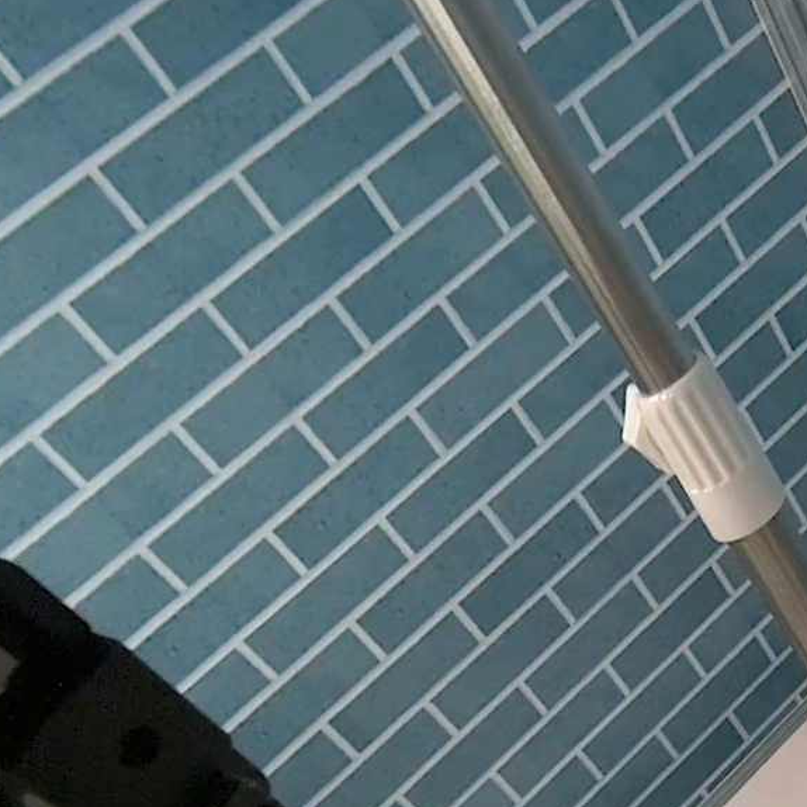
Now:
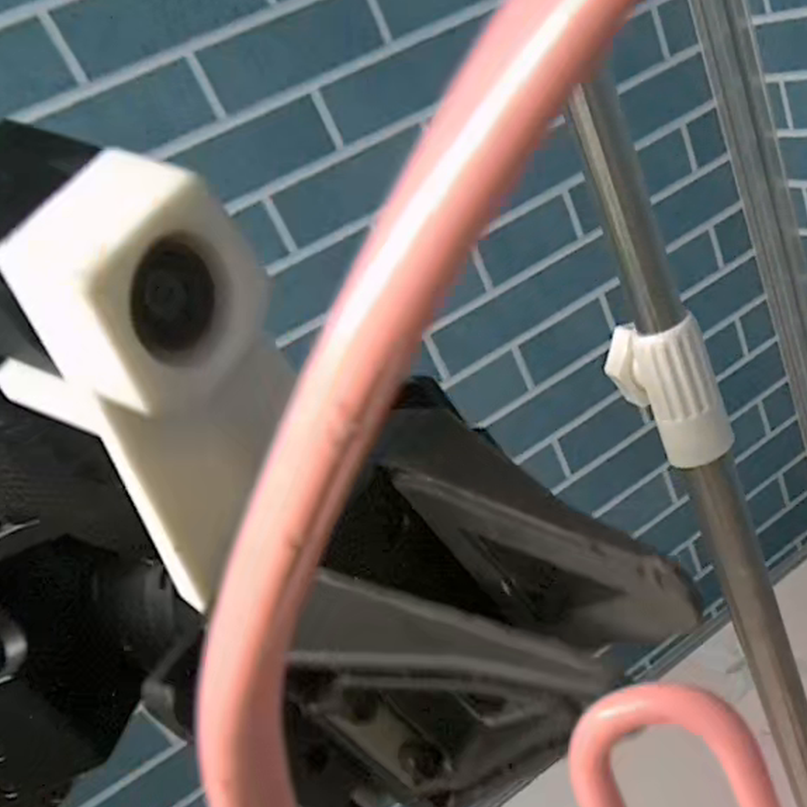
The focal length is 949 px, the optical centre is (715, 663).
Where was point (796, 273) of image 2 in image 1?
out of view
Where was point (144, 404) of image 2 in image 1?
moved
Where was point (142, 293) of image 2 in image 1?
moved
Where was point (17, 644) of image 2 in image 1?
moved
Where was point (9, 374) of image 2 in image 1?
moved
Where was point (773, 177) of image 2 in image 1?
out of view
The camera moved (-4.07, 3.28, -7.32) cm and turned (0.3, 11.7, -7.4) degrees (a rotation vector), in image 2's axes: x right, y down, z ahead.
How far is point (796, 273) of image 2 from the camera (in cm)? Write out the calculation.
In image 1: out of view, so can't triangulate
Depth by eye ~ 89.0 cm
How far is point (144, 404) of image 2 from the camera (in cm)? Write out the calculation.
In image 1: it moved, so can't triangulate
Depth by eye ~ 17.4 cm
